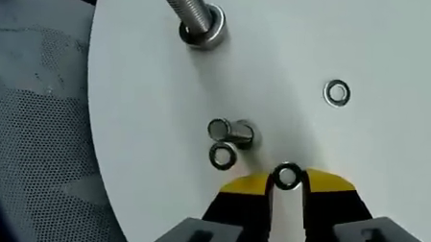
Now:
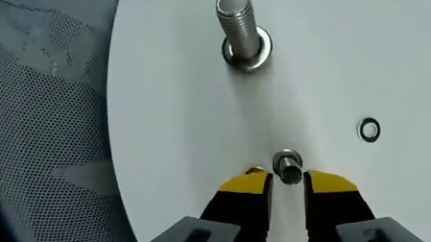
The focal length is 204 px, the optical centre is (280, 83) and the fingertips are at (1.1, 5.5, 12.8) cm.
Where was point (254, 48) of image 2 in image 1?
[206, 20]
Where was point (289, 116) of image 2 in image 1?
[250, 86]
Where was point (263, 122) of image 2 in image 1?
[225, 95]
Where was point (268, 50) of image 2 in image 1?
[221, 22]
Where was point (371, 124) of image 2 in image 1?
[339, 85]
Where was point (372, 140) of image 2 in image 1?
[342, 104]
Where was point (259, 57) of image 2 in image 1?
[213, 30]
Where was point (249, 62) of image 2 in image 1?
[205, 37]
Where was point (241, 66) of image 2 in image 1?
[199, 43]
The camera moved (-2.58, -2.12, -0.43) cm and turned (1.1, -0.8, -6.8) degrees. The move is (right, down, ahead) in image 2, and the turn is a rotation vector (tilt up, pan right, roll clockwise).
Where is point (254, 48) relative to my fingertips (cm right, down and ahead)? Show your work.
Match in image 1: (206, 20)
Lens distortion: too large to triangulate
Depth ≈ 13.3 cm
Right of the camera = (x − centre x) × depth / focal length = (254 − 280) × 13.3 / 204 = -1.7 cm
Down from the camera = (y − centre y) × depth / focal length = (48 − 83) × 13.3 / 204 = -2.3 cm
Offset = (right, down, depth) − fingertips = (-1.7, -2.3, 13.3) − (1.1, 5.5, 12.8) = (-2.8, -7.8, 0.5) cm
Would closing now pinch that exact spot? no
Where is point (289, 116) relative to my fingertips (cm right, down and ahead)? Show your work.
Match in image 1: (250, 86)
Lens distortion: small
Without the rotation = (250, 86) rotated by (-1.1, 0.8, 6.8) degrees = (253, 87)
Parallax in x = 253 − 289 = -36 px
Pixels from centre = 253 − 280 = -27 px
Depth = (focal length × move right − pixels from centre × move ahead) / parallax = (204 × (-2.58) − (-27) × (-0.43)) / (-36) = (-526.32 − 11.61) / (-36) = -537.93 / (-36) = 14.9 cm
Right of the camera = (x − centre x) × depth / focal length = (289 − 280) × 14.9 / 204 = 0.7 cm
Down from the camera = (y − centre y) × depth / focal length = (116 − 83) × 14.9 / 204 = 2.4 cm
Offset = (right, down, depth) − fingertips = (0.7, 2.4, 14.9) − (1.1, 5.5, 12.8) = (-0.4, -3.1, 2.1) cm
Would closing now pinch that exact spot? no
